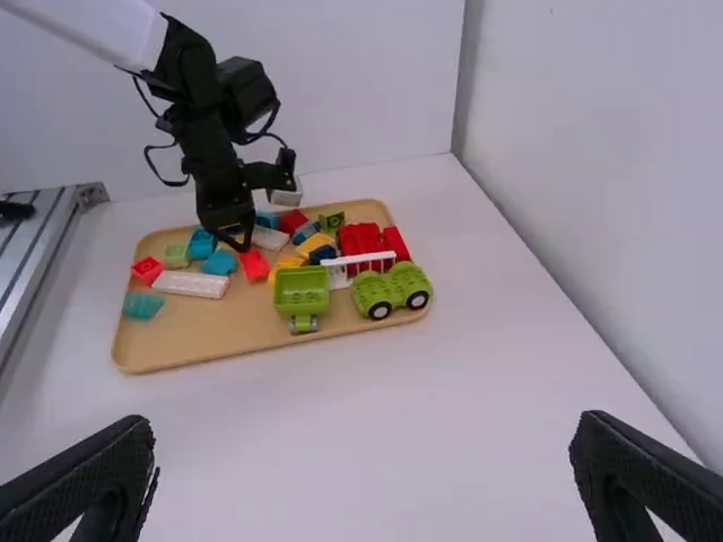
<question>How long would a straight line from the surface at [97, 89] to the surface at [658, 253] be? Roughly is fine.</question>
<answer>About 76cm apart.</answer>
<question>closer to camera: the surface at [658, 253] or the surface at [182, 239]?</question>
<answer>I'd say the surface at [658, 253].</answer>
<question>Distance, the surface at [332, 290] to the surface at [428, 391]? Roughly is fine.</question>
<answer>The distance is about 19cm.</answer>
